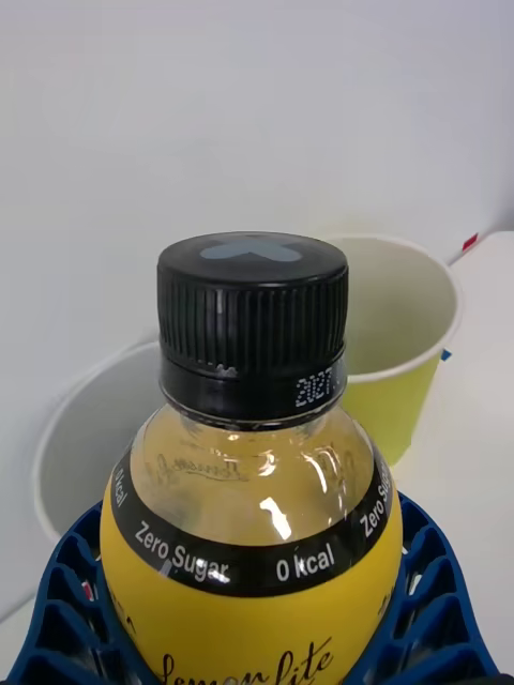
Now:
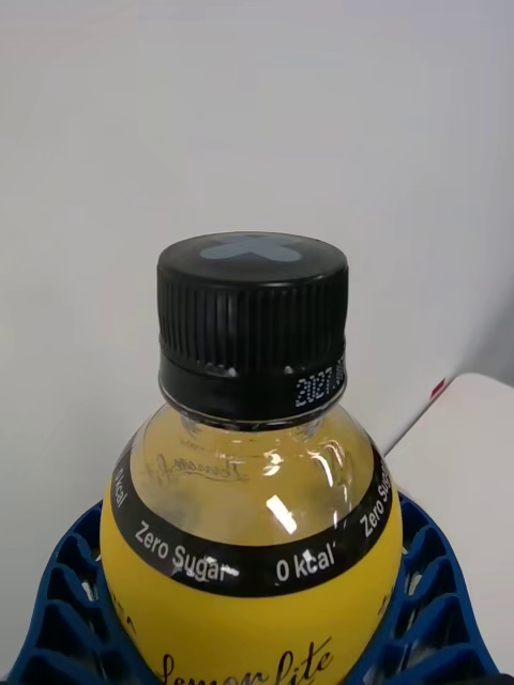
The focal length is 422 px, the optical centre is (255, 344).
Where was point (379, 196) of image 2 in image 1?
out of view
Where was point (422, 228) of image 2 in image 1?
[456, 46]
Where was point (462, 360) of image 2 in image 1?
[494, 213]
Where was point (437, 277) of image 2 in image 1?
[470, 107]
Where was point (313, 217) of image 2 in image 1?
[352, 9]
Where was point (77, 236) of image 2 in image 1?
out of view
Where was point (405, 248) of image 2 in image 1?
[438, 65]
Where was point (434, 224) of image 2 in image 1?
[469, 44]
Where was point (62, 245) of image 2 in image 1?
out of view
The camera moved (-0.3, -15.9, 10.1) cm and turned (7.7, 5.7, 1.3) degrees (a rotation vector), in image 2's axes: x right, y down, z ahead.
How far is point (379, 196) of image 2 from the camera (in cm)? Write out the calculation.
In image 1: out of view, so can't triangulate
Depth by eye ~ 38.3 cm
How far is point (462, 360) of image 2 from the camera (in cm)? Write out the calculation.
In image 1: (494, 213)
Lens distortion: small
Without the rotation = (494, 213) rotated by (-7.7, -5.7, -1.3) degrees = (433, 273)
Disparity in y = 273 - 360 = -87 px
Pixels from centre = 273 - 344 = -71 px
Depth = (focal length * move down - pixels from centre * move ahead) / disparity = (422 * (-15.9) - (-71) * 10.1) / (-87) = (-6709.8 - (-717.1)) / (-87) = -5992.7 / (-87) = 68.9 cm
